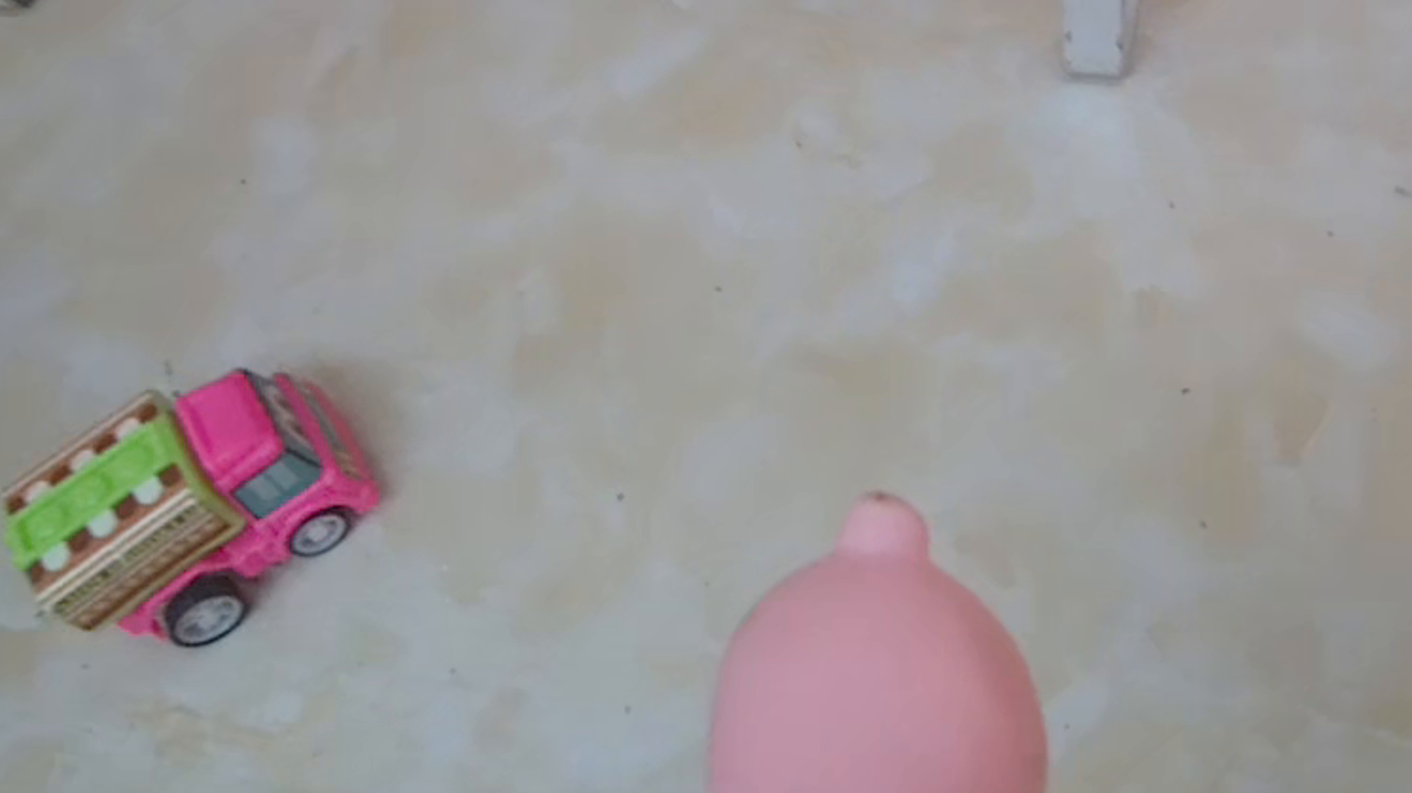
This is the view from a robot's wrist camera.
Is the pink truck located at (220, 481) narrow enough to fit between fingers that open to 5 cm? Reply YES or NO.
YES
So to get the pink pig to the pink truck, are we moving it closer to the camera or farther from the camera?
farther
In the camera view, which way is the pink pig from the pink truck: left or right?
right
